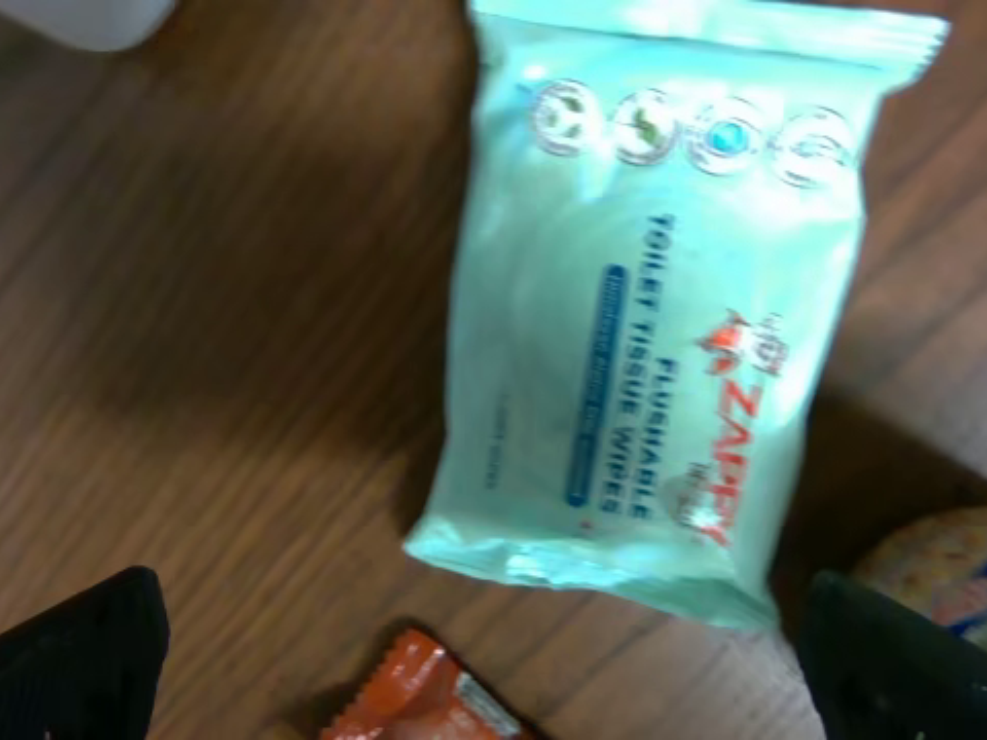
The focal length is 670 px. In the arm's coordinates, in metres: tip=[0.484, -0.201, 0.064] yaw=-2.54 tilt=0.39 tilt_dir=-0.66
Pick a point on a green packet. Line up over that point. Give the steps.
Green packet: at (679, 112)
Where the gripper would land: (496, 516)
Offset right in the image ≈ 0.033 m
Offset up in the image ≈ 0.078 m
Image right, in the arm's axes = (cos(yaw), sin(yaw)) = (cos(-2.54), sin(-2.54)) = (-0.824, -0.566)
Image up, in the arm's axes = (-sin(yaw), cos(yaw)) = (0.566, -0.824)
Move = offset right × image right + offset up × image up = 0.033 × (-0.824, -0.566) + 0.078 × (0.566, -0.824) = (0.017, -0.083) m
New position = tip + move = (0.484, -0.201) + (0.017, -0.083) = (0.501, -0.284) m
Distance to move = √(0.017² + (-0.083)²) = 0.085 m
Lined up to begin with (within 0.02 m)? 0.085 ≥ 0.02, so no
